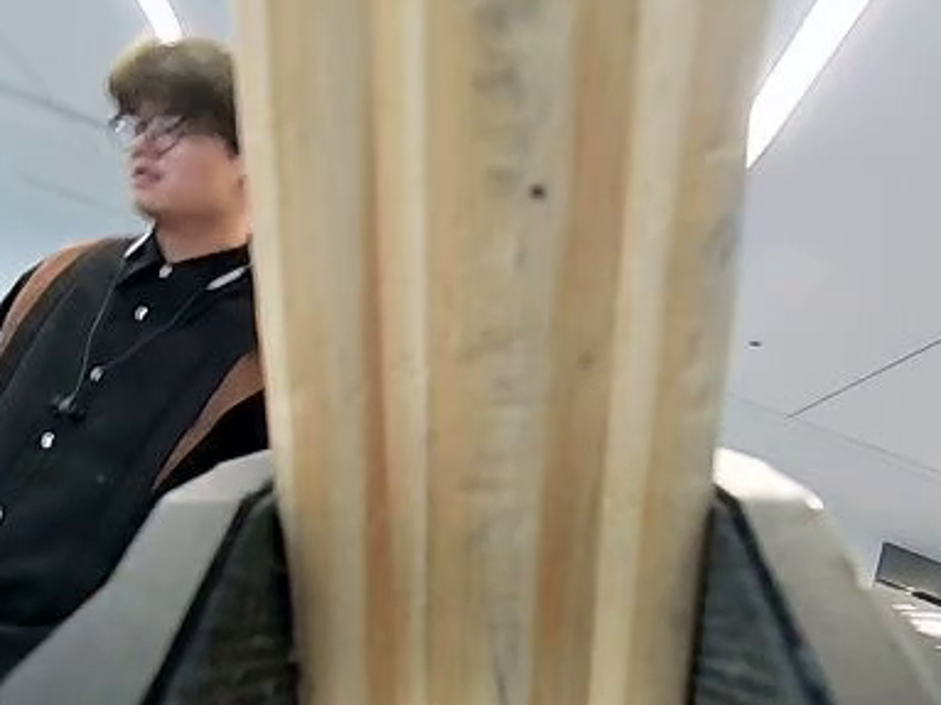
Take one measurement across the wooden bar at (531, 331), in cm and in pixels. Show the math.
True size ~ 4.4 cm
Opposite edges: (264, 331), (726, 331)
Size in pixels = 726 - 264 = 462 px
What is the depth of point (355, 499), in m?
0.075
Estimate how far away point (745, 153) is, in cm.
6.7
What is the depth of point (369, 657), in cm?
7.9
